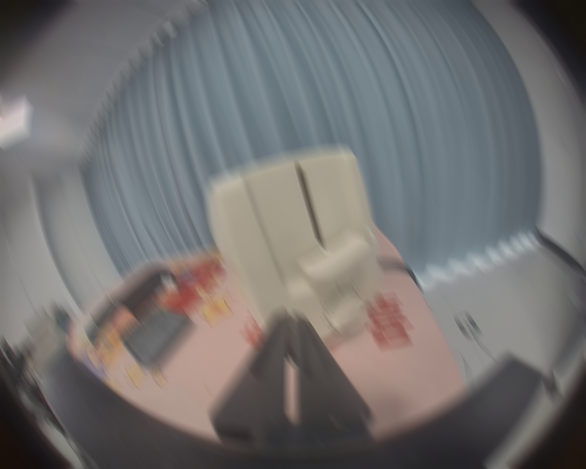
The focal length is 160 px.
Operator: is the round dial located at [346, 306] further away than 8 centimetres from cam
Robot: Yes
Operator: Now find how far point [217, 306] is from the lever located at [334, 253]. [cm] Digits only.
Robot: 22.5
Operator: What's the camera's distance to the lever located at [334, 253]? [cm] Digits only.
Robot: 10.6
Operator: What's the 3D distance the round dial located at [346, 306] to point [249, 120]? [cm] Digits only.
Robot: 105.2
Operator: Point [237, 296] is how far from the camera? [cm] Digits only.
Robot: 24.4
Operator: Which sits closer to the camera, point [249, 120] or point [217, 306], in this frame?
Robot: point [217, 306]
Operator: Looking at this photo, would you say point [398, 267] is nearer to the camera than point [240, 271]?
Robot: No
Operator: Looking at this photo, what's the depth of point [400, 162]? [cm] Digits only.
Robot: 73.5
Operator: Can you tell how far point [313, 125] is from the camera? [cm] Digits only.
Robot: 74.1
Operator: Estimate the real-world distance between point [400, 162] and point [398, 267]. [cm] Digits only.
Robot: 84.0
